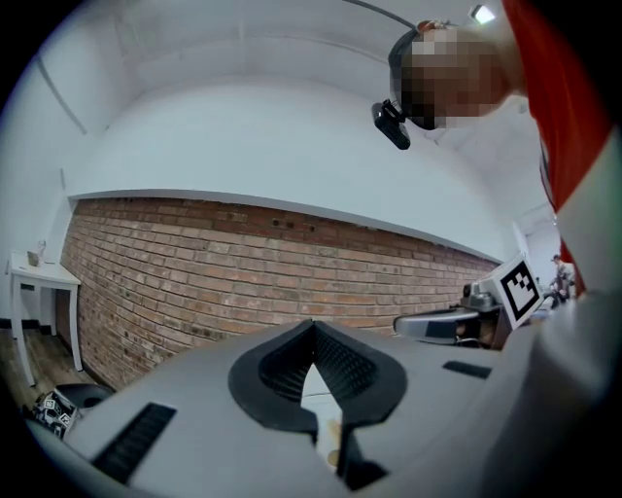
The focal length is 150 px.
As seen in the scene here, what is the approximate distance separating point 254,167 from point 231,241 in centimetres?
39.0

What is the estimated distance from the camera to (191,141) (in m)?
0.630

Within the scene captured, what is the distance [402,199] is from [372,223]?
0.295 m

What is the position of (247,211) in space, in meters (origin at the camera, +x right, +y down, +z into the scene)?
(-0.343, -0.201, 0.737)

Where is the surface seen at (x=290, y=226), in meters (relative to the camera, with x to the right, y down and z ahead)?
(-0.111, -0.121, 0.764)

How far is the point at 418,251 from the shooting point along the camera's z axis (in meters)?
0.904

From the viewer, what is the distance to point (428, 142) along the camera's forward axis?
3.966 feet

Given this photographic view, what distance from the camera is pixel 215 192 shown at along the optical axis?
1.930 ft

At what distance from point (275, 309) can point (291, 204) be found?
0.498 m

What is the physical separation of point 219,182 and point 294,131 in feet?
1.881

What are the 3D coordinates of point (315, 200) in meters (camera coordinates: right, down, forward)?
(0.020, -0.227, 0.670)

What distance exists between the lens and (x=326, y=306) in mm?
692

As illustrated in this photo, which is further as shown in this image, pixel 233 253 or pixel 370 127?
pixel 370 127

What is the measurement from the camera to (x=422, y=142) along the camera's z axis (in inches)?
45.79

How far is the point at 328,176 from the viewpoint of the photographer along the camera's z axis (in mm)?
726

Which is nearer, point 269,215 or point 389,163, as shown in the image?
point 269,215

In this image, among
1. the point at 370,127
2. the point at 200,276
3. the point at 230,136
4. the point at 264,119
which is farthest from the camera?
the point at 370,127

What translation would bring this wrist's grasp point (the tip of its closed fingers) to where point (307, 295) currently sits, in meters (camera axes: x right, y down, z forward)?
(-0.025, 0.172, 0.580)

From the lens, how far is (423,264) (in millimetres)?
888

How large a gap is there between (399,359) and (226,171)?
851 mm

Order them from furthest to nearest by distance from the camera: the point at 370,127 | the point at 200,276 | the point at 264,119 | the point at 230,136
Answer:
1. the point at 370,127
2. the point at 264,119
3. the point at 230,136
4. the point at 200,276

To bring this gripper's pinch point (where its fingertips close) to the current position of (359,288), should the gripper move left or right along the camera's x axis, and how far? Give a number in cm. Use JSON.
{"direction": "right", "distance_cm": 25.0}

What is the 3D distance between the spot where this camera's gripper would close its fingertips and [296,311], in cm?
60.6

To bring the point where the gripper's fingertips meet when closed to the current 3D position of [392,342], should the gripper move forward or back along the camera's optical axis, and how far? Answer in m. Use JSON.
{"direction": "back", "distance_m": 0.041}

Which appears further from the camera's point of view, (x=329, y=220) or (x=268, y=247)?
(x=329, y=220)

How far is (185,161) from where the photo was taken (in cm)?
59.0

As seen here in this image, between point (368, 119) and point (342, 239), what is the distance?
1.213 m
